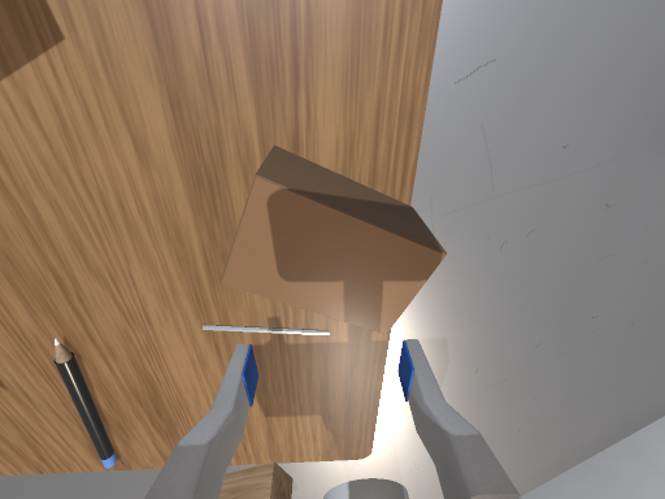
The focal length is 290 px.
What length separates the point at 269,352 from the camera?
18.7 cm

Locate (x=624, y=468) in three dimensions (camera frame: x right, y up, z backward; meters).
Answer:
(0.261, -0.196, -0.260)

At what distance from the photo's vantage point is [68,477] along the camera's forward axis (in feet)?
0.845

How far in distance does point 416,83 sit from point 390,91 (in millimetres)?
10

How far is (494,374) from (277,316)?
0.534ft

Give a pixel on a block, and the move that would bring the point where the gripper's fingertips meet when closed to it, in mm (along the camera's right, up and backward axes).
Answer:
(329, 244), offset (1, 50, 32)

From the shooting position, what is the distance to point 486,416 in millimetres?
237

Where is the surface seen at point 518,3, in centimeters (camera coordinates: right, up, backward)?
(6.6, 8.7, -10.2)

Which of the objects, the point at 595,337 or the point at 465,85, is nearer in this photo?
the point at 465,85

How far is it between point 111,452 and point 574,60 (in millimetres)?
375

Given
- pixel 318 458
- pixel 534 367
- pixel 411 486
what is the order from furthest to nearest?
pixel 411 486, pixel 318 458, pixel 534 367

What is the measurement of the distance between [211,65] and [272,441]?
0.264m

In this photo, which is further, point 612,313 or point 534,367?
point 534,367

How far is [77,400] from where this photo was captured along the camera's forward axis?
18.9 cm

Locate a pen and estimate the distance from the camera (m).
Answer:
[83,403], 0.192 m

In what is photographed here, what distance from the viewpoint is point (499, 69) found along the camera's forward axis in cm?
11.2

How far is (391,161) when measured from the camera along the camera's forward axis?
0.128 m

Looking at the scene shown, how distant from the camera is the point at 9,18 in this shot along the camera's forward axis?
0.322 ft

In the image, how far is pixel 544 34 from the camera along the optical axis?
0.107m
